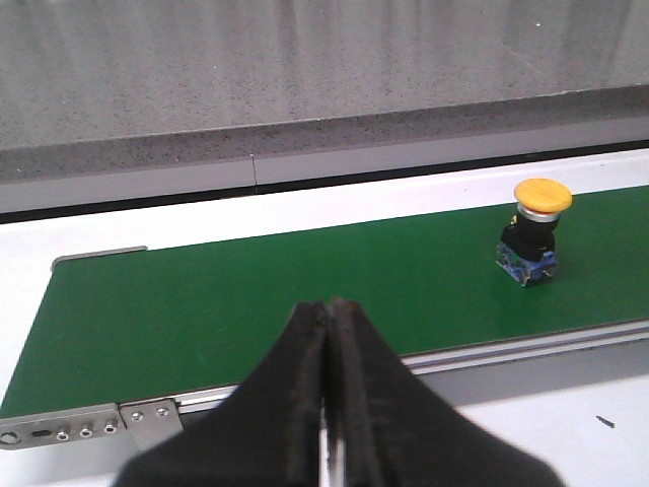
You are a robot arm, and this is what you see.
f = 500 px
The camera depth at point (340,338) is 9.8 cm.
The camera depth at point (289,202) is 60.0 cm.
The camera depth at point (528,274) is 37.2 cm.
